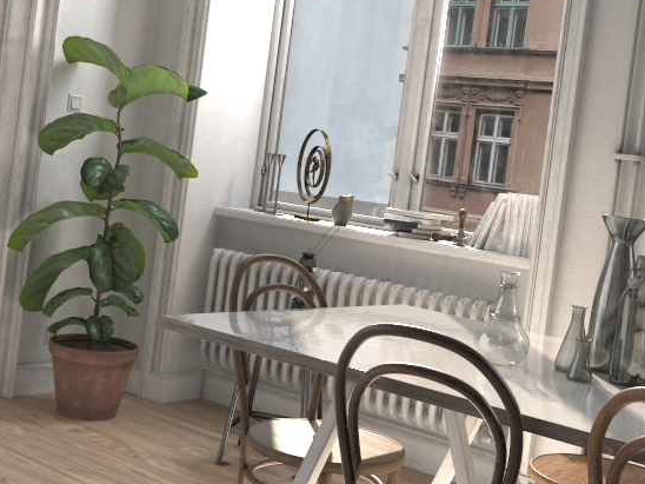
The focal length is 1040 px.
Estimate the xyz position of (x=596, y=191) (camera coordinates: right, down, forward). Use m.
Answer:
(0.95, -0.18, 3.68)

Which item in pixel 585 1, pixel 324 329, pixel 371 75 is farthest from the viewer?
pixel 371 75

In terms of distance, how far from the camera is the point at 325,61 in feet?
16.6

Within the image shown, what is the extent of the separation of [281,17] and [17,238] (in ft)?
5.77

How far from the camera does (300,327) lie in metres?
2.68

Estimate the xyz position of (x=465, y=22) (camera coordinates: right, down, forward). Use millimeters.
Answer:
(631, -967, 4584)

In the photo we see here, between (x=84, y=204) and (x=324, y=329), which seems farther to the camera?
(x=84, y=204)

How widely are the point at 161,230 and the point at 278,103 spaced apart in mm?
1065

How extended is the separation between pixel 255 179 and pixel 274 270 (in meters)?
0.73

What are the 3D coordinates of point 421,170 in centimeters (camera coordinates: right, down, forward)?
(45, -32, 469)

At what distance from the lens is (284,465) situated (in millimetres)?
4198

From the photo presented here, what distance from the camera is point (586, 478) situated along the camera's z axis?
2883 mm

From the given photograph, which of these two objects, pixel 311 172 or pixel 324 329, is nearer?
pixel 324 329

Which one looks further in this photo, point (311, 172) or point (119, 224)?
point (311, 172)

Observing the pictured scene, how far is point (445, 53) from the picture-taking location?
4.64 meters

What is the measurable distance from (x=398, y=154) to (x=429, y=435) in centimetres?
126

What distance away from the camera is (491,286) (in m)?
4.22

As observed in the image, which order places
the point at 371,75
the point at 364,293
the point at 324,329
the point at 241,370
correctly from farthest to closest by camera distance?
the point at 371,75
the point at 364,293
the point at 241,370
the point at 324,329

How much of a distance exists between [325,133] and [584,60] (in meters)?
1.41

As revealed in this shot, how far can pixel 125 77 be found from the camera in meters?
4.40

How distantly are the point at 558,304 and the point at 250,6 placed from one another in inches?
87.8

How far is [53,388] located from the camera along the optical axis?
192 inches

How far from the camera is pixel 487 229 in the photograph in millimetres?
4241
